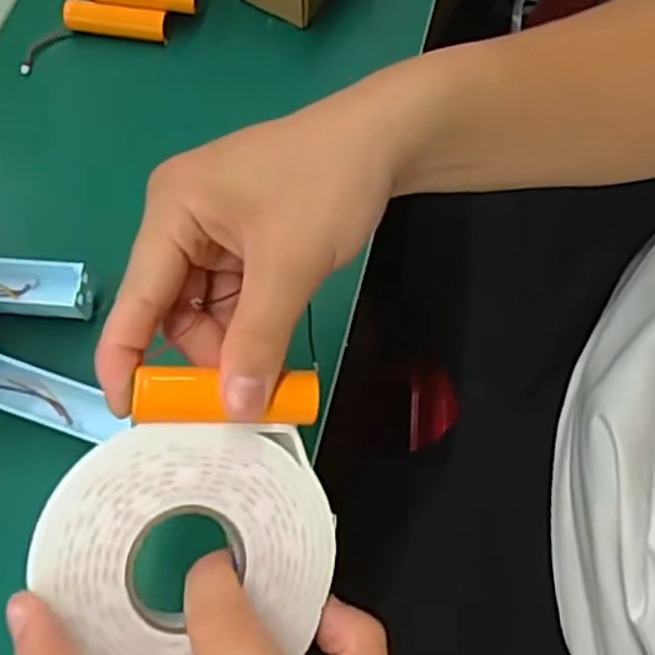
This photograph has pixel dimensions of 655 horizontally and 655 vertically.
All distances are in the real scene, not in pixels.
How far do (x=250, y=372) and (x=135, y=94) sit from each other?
1.039 feet

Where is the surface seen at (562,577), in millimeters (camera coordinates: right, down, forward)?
(132, 136, 440)

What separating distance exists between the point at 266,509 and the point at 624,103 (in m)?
0.249

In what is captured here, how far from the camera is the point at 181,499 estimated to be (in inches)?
11.57

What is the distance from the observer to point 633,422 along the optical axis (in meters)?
0.394

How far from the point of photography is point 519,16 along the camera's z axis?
4.738 feet

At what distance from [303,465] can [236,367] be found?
5.0cm

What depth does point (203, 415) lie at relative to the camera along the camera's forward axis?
29.9 centimetres

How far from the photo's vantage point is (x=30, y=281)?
453 mm

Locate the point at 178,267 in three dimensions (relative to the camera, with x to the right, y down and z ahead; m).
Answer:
(-0.057, -0.025, 0.292)

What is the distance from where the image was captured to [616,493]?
1.301 feet

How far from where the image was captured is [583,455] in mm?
421

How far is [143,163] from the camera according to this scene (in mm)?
535

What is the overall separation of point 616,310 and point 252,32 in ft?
1.041

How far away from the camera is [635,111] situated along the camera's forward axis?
356mm

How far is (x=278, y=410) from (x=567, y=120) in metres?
0.193

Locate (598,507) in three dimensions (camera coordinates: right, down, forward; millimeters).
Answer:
(143, 92, 409)

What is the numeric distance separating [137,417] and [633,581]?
0.856 feet
